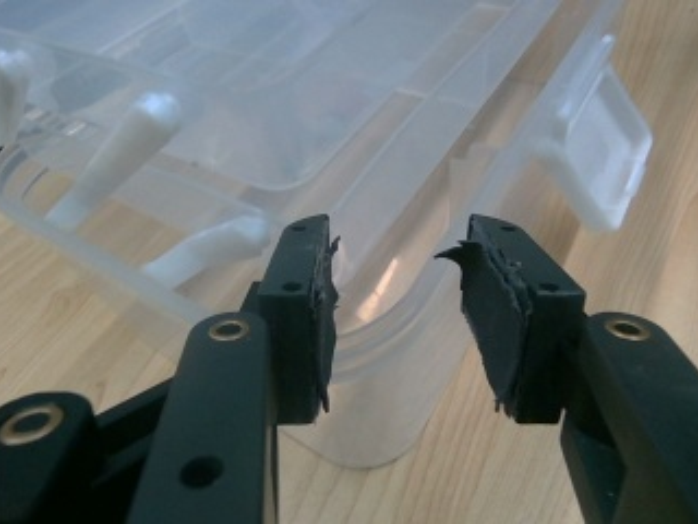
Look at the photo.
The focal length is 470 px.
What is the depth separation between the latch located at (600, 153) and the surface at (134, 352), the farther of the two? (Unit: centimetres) 5.3 centimetres.
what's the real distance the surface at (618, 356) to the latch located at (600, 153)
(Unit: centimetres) 15.8 centimetres.
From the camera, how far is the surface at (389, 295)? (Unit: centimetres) 24.6 centimetres.
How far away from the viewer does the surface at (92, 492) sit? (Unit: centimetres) 6.2 centimetres.
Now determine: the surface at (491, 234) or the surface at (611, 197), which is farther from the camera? The surface at (611, 197).
